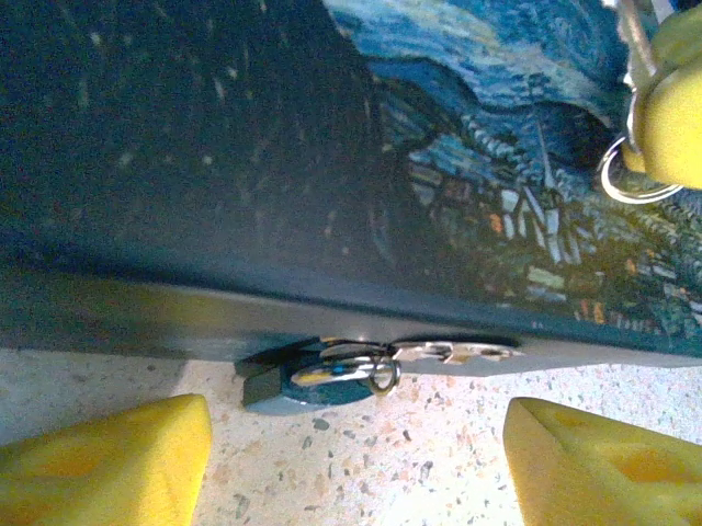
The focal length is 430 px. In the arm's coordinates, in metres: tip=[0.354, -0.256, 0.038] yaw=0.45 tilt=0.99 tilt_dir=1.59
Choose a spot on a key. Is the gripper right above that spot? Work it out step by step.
Key: pixel (631, 33)
Spot straight below the gripper: (304, 422)
Gap right in the image ≈ 0.006 m
Gap up in the image ≈ 0.052 m
Image right, in the arm's axes = (cos(yaw), sin(yaw)) = (cos(0.45), sin(0.45)) = (0.900, 0.435)
Image up, in the arm's axes = (-sin(yaw), cos(yaw)) = (-0.435, 0.900)
Move = gap right × image right + gap up × image up = 0.006 × (0.900, 0.435) + 0.052 × (-0.435, 0.900) = (-0.017, 0.049) m
Goal = tip + move = (0.354, -0.256) + (-0.017, 0.049) = (0.337, -0.207) m
Distance to move = √((-0.017)² + 0.049²) = 0.052 m
Lined up (within 0.02 m)? 0.052 ≥ 0.02, so no
